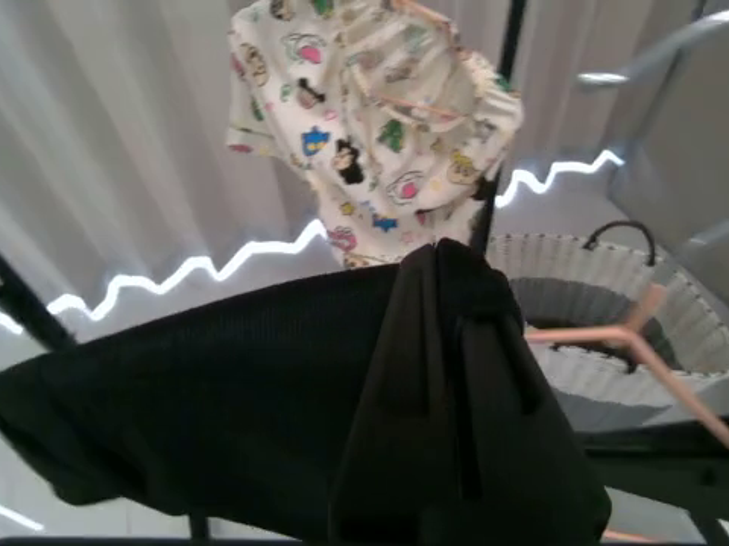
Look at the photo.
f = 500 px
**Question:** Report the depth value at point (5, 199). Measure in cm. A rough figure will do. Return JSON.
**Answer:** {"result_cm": 126}

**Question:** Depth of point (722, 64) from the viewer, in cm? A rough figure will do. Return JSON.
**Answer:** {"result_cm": 131}

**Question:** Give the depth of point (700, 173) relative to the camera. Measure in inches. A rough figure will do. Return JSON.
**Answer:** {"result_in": 57}

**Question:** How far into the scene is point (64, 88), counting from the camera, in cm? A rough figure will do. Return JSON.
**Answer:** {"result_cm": 112}

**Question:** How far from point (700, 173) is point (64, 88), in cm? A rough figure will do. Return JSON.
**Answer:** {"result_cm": 172}

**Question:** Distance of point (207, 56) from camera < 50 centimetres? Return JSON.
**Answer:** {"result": false}

